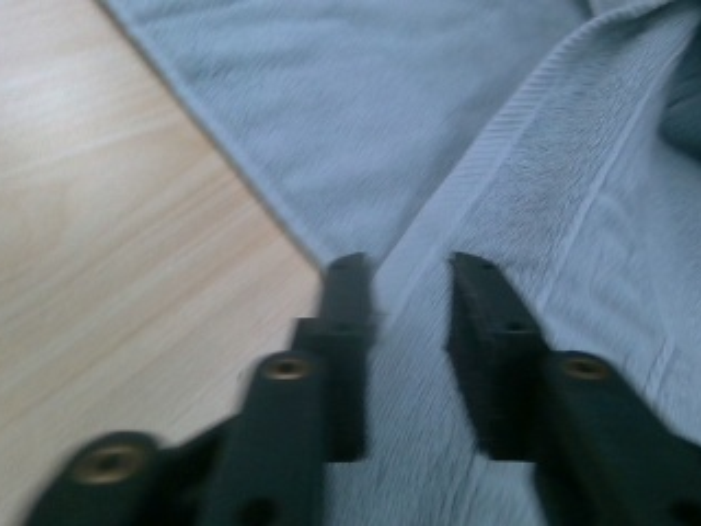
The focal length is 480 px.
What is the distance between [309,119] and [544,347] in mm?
160

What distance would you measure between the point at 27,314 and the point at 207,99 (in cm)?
11.1

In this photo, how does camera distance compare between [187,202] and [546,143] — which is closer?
[187,202]

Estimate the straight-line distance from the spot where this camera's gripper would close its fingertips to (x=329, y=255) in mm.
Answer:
62

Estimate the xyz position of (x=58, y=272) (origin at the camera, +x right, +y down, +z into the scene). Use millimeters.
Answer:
(-91, 3, 150)

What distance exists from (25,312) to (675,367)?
218mm

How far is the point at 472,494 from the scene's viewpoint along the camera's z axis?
112 mm

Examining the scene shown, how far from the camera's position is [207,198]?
178mm

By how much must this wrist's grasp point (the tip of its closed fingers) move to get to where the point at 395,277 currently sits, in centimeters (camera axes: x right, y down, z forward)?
(0.3, -0.3, 5.5)

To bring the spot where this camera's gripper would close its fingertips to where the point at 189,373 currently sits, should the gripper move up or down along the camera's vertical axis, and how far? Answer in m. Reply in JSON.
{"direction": "down", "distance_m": 0.025}

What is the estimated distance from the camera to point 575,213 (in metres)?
0.195

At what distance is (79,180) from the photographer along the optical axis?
0.561ft

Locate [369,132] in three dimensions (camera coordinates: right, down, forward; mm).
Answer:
(8, -57, 209)

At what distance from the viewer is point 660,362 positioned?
170mm

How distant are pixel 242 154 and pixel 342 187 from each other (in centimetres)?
4.2

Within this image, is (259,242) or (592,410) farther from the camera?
(259,242)

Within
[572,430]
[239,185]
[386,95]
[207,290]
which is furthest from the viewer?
[386,95]

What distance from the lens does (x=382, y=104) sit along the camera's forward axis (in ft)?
0.727

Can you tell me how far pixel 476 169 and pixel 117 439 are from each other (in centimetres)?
17.6

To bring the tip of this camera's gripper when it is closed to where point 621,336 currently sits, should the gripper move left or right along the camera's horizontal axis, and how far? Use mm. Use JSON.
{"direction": "right", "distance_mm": 87}

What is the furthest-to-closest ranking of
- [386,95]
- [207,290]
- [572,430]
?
1. [386,95]
2. [207,290]
3. [572,430]

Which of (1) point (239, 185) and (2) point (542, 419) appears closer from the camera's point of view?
(2) point (542, 419)

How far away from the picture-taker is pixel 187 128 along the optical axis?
0.647ft

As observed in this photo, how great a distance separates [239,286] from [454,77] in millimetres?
166

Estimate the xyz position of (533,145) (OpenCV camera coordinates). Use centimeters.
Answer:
(8.3, -5.3, 21.2)

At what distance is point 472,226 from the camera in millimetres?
186

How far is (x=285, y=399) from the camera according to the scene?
2.53 inches
